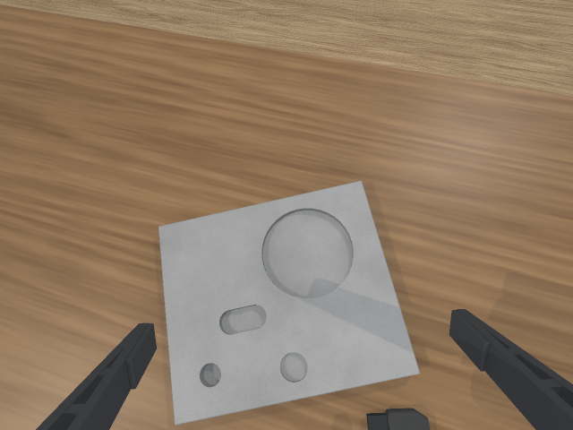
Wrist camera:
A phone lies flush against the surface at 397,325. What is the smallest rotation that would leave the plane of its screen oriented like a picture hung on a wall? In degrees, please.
90°.
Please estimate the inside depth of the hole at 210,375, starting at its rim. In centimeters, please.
0.7 cm.
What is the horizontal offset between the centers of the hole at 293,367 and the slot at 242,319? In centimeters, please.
3.8 cm.
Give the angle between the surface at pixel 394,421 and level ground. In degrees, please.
1°.
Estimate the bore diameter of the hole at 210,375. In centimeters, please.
1.2 cm.
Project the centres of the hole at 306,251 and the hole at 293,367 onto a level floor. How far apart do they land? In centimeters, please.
6.3 cm.
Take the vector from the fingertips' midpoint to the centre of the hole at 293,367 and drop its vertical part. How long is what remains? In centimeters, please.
2.3 cm.
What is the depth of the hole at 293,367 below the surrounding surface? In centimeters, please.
0.3 cm.
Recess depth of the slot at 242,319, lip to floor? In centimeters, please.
0.6 cm.
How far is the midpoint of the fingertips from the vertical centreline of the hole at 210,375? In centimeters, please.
6.0 cm.
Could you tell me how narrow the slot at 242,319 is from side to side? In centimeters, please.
1.3 cm.
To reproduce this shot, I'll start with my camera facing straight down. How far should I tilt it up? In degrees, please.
19°.
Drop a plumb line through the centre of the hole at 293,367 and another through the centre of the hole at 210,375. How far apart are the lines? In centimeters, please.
4.6 cm.
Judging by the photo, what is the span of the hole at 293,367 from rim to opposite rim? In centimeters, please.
1.5 cm.
